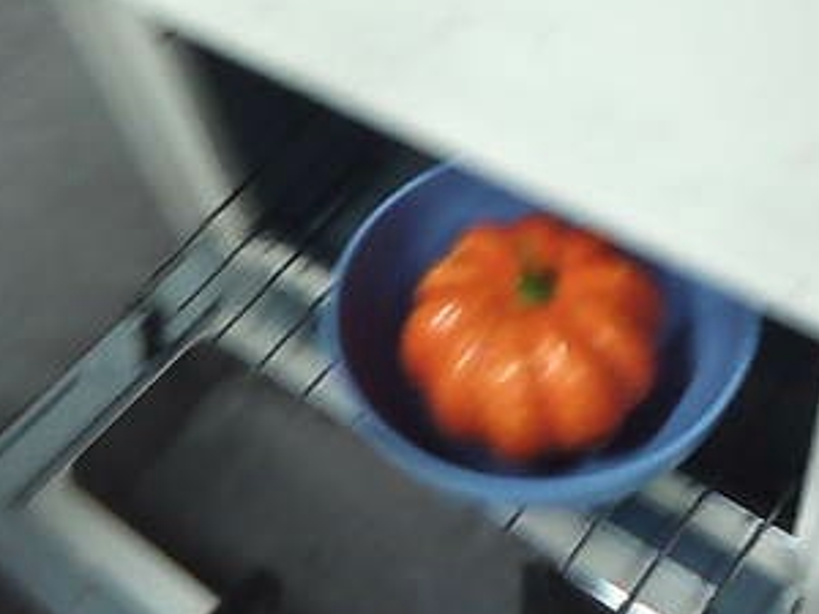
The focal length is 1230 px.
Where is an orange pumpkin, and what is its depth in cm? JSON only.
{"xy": [528, 350], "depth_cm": 37.0}
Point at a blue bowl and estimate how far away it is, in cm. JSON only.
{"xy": [711, 331], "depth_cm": 37.8}
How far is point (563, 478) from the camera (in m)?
0.349
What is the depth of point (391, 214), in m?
0.413
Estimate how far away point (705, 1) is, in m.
0.348
